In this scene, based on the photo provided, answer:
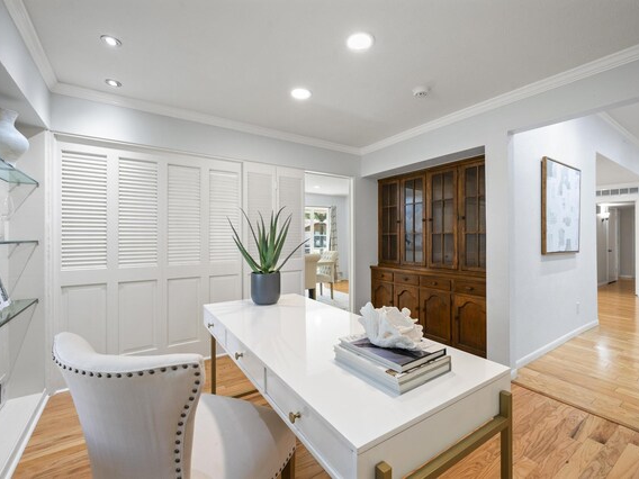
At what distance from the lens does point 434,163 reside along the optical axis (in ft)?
11.1

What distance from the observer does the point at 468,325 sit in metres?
3.01

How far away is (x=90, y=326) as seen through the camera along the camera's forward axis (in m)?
2.59

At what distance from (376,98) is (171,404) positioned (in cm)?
251

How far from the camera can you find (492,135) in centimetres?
260

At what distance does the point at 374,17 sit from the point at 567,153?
9.67ft

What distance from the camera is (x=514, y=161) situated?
2.63 metres

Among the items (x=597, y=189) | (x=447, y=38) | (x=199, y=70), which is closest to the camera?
(x=447, y=38)

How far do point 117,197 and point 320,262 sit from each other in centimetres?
433

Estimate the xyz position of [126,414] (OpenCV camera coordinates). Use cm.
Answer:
(-48, 44, 81)

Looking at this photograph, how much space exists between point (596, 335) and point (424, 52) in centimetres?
376

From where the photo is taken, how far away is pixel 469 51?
6.23ft

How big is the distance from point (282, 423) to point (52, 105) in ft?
8.99

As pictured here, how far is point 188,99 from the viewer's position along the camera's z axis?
265 cm

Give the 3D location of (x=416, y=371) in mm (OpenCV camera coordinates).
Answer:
(291, 392, 929)

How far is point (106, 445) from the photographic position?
87 cm

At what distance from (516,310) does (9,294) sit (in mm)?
3780

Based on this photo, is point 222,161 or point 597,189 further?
point 597,189

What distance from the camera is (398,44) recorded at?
1848mm

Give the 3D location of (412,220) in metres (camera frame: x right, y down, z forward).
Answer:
(1.15, -0.23, 3.85)

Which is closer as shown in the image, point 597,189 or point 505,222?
point 505,222

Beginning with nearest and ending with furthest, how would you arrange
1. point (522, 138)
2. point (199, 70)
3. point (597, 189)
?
point (199, 70), point (522, 138), point (597, 189)

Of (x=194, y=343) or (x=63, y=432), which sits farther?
(x=194, y=343)
